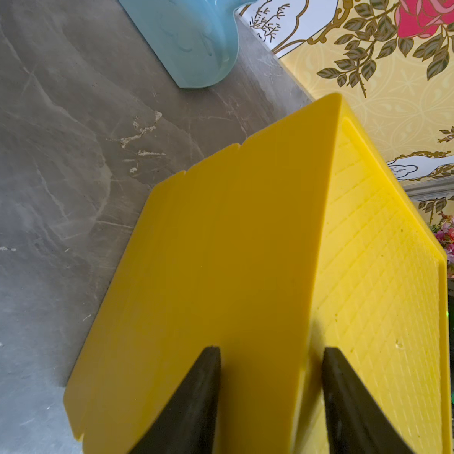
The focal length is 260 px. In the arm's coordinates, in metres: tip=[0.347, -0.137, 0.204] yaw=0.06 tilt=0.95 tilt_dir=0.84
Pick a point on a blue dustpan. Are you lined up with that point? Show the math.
Blue dustpan: pixel (186, 26)
Spot straight below the gripper: (266, 363)
Offset right in the picture ≈ 0.058 m (measured in the arm's xy plane; from this camera angle, the point appears left of the landing spot)
Offset up in the picture ≈ 0.302 m
Picture right, in the arm's axes = (cos(yaw), sin(yaw)) = (cos(0.06), sin(0.06)) = (0.998, 0.060)
Picture up, in the arm's axes = (-sin(yaw), cos(yaw)) = (-0.060, 0.998)
Move = offset right × picture right + offset up × picture up = 0.058 × (0.998, 0.060) + 0.302 × (-0.060, 0.998) = (0.040, 0.305) m
Target = tip + move = (0.347, -0.137) + (0.040, 0.305) = (0.387, 0.168) m
Distance to move = √(0.040² + 0.305²) = 0.308 m
Lined up (within 0.02 m)? 0.308 ≥ 0.02, so no
